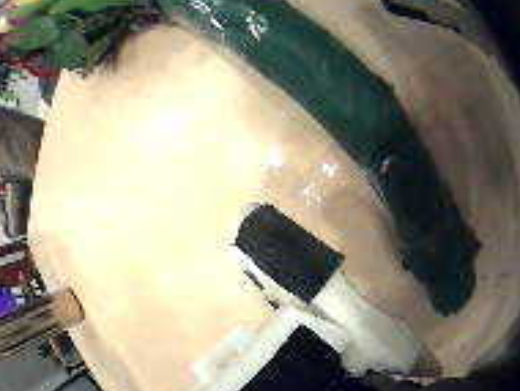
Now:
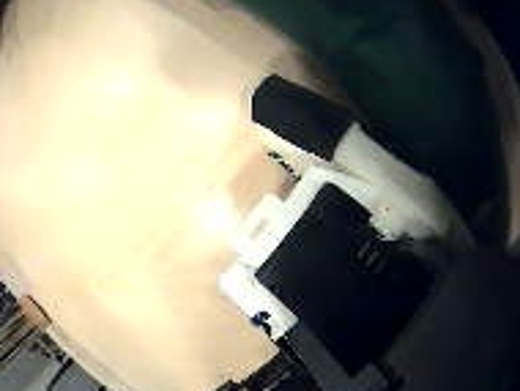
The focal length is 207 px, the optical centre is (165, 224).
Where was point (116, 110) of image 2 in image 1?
[205, 129]
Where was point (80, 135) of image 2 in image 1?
[175, 142]
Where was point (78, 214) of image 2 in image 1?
[157, 200]
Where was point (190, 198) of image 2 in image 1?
[246, 184]
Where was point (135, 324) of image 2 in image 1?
[179, 303]
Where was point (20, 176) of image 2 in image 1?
[108, 171]
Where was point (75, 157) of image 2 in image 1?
[167, 157]
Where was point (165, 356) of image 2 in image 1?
[198, 341]
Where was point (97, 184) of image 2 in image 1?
[180, 176]
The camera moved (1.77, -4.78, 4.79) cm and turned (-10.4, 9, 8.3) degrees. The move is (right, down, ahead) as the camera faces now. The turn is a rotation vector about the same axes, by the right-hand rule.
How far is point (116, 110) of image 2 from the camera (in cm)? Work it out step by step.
Match in image 1: (205, 129)
Lens distortion: too large to triangulate
Depth by eye: about 8.6 cm
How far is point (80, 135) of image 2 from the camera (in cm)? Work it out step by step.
Match in image 1: (175, 142)
Lens distortion: too large to triangulate
Depth by eye: about 10.3 cm
